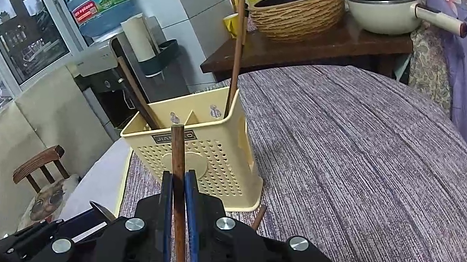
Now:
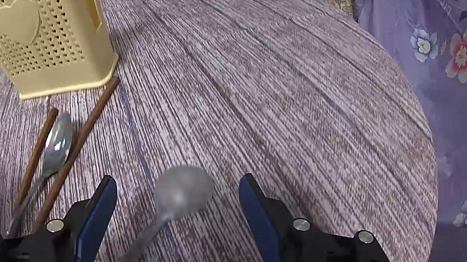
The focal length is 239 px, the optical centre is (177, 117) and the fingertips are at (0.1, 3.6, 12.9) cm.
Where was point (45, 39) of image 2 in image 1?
[210, 179]
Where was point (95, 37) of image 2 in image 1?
[249, 174]
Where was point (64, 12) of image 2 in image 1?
[230, 166]
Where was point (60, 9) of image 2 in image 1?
[227, 164]
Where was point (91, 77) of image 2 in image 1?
[244, 204]
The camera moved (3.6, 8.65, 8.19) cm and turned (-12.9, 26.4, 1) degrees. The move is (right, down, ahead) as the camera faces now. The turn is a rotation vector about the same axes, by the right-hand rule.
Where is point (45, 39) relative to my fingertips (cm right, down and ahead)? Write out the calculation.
Match in image 1: (210, 179)
Lens distortion: too large to triangulate
Estimated depth ≈ 19.4 cm
Right of the camera ≈ -12.5 cm
Down from the camera ≈ -7.4 cm
From the fingertips = (right, down, depth) - fingertips = (-12.5, -7.4, 19.4) - (0.1, 3.6, 12.9) = (-12.6, -11.0, 6.5) cm
Is that point where the fingertips would close? no
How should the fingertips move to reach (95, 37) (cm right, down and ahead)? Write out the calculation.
Match in image 1: (249, 174)
Lens distortion: too large to triangulate
Estimated depth ≈ 21.2 cm
Right of the camera ≈ -7.9 cm
Down from the camera ≈ -7.7 cm
From the fingertips = (right, down, depth) - fingertips = (-7.9, -7.7, 21.2) - (0.1, 3.6, 12.9) = (-8.0, -11.3, 8.3) cm
Is that point where the fingertips would close? no
